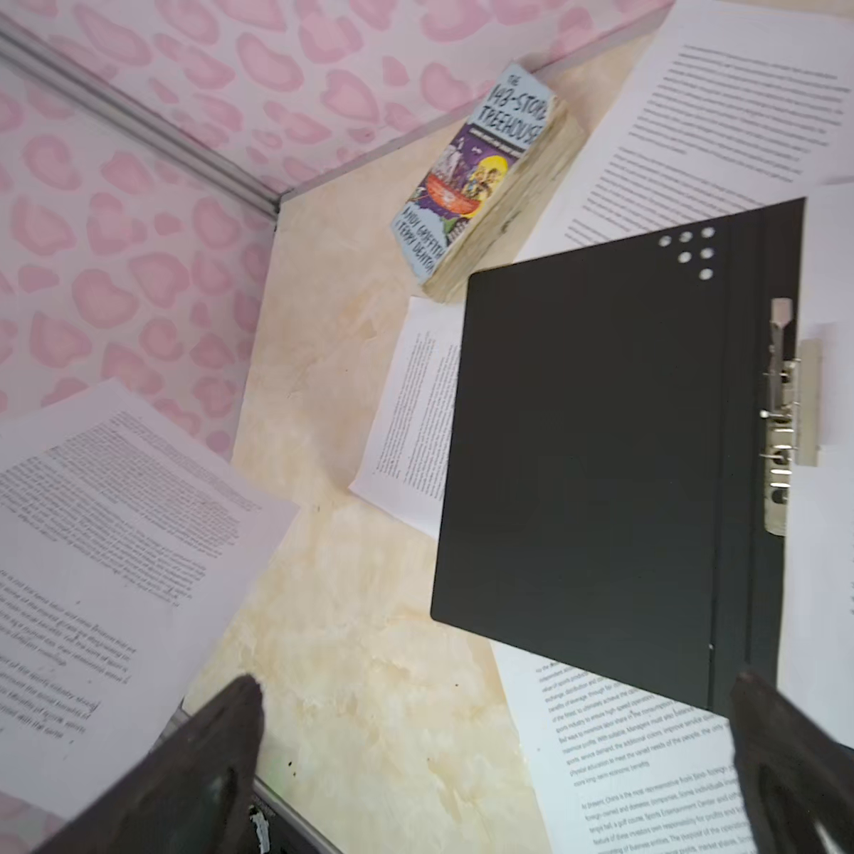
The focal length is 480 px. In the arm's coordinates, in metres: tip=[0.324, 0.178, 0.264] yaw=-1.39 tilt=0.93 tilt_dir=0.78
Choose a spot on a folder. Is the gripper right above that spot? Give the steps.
Folder: at (589, 457)
Spot straight below the gripper: (736, 606)
Offset right in the image ≈ -0.090 m
Offset up in the image ≈ 0.097 m
Image right, in the arm's axes = (cos(yaw), sin(yaw)) = (cos(-1.39), sin(-1.39)) = (0.180, -0.984)
Image up, in the arm's axes = (-sin(yaw), cos(yaw)) = (0.984, 0.180)
Move = offset right * image right + offset up * image up = -0.090 * (0.180, -0.984) + 0.097 * (0.984, 0.180) = (0.079, 0.106) m
Goal = tip + move = (0.324, 0.178) + (0.079, 0.106) = (0.403, 0.284) m
Distance to move = sqrt(0.079^2 + 0.106^2) = 0.132 m
Lined up (within 0.02 m)? 0.132 >= 0.02, so no
